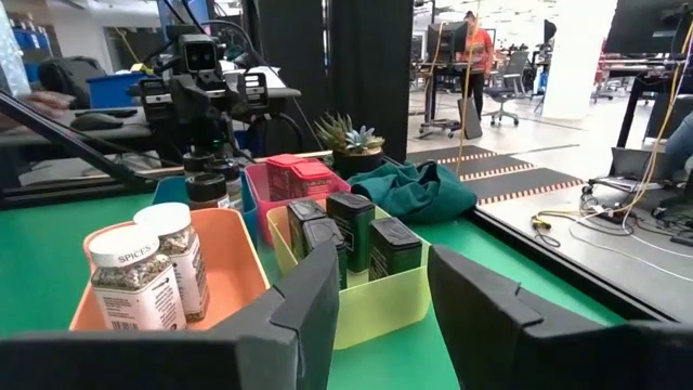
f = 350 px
- Guess how far the point at (334, 269) is from the lens.
(A) 1.3 feet (B) 0.6 feet (C) 0.3 feet
- (C)
- Determine the additional camera distance of the point at (526, 89) over the point at (472, 337).
(A) 28.3 feet (B) 17.8 feet (C) 7.0 feet (D) 11.2 feet
- (B)
- Which one's nearer, the point at (10, 48) or the point at (418, 101)?
(A) the point at (418, 101) (B) the point at (10, 48)
- (B)
- In this picture, how far from the camera is the point at (486, 183)?
(A) 6.7 feet (B) 4.2 feet (C) 10.7 feet
- (C)
- Work out how far the point at (10, 48) is from the point at (472, 337).
(A) 15.0 feet (B) 60.2 feet (C) 23.9 feet (D) 37.9 feet
- (A)
- please estimate depth for the point at (381, 118)
(A) 7.6 feet (B) 12.3 feet (C) 19.8 feet
- (A)
